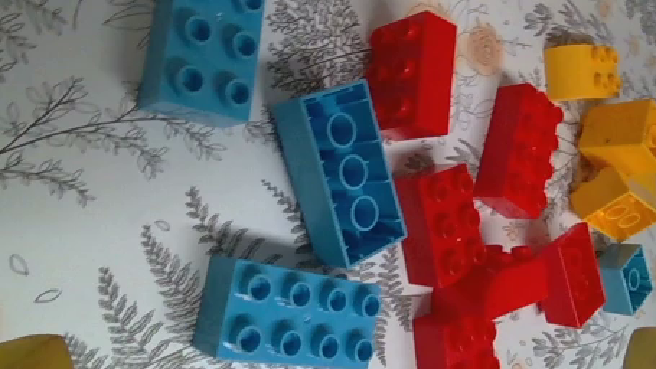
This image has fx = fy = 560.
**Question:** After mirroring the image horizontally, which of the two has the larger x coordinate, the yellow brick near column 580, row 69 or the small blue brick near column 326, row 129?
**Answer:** The small blue brick

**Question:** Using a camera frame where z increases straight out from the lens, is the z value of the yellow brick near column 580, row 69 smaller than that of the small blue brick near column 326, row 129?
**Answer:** No

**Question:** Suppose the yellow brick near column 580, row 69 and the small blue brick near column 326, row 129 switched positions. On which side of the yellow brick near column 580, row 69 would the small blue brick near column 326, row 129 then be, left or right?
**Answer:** Right

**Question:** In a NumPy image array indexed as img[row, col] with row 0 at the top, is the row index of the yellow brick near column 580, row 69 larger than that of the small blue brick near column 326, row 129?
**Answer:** No

